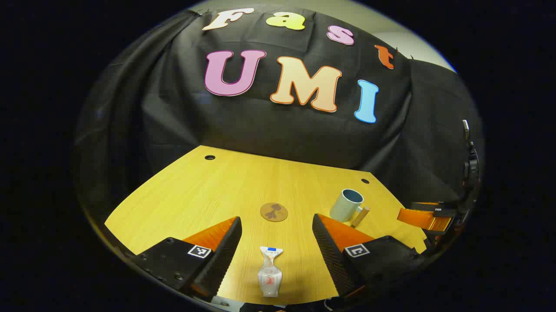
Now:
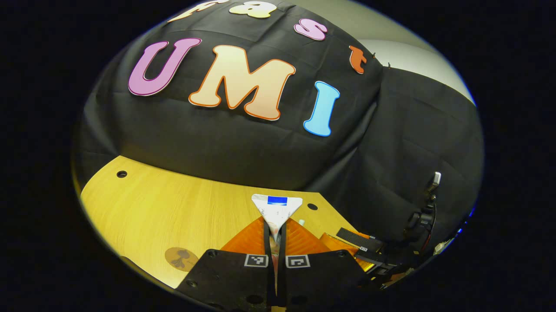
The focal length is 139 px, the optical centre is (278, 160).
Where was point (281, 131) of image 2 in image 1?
[338, 120]
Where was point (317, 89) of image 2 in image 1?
[360, 86]
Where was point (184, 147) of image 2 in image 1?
[267, 134]
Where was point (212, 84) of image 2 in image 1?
[286, 87]
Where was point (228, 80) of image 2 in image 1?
[296, 84]
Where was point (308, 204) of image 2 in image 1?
[362, 180]
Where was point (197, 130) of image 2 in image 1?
[277, 121]
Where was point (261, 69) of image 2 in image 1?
[317, 74]
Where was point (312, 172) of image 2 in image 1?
[364, 152]
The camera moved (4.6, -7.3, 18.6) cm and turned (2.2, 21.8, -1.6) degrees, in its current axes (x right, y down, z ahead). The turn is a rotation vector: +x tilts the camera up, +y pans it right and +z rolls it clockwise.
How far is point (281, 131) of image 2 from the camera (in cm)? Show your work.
In image 1: (338, 120)
Lens distortion: too large to triangulate
Depth by eye: about 55.8 cm
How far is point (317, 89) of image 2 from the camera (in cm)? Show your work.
In image 1: (360, 86)
Lens distortion: too large to triangulate
Depth by eye: about 53.0 cm
